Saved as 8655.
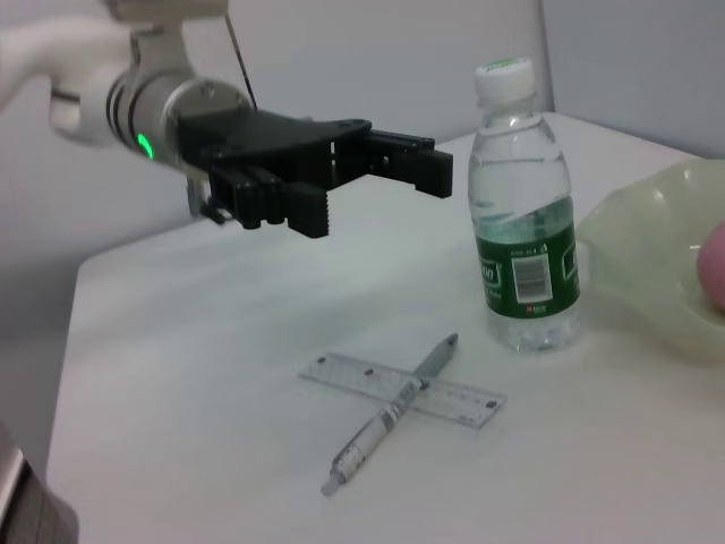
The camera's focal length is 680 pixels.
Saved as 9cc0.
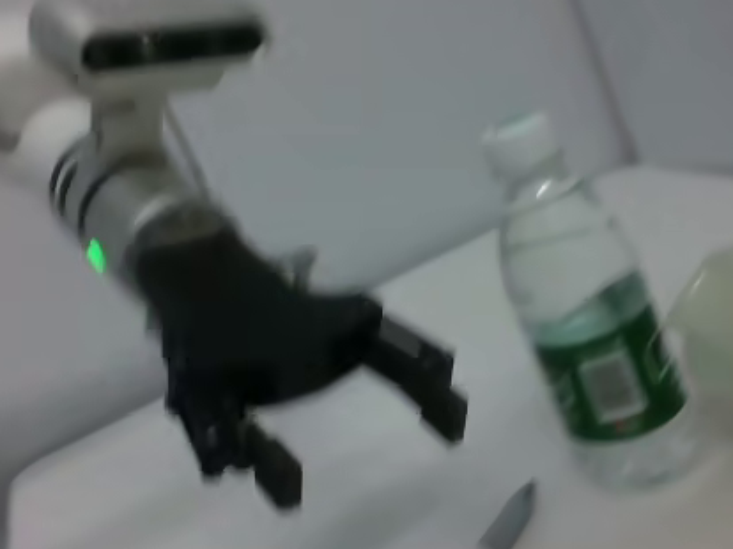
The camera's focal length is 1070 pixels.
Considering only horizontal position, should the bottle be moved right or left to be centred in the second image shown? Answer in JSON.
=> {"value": "left"}
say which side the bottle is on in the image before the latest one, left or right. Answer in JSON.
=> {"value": "right"}
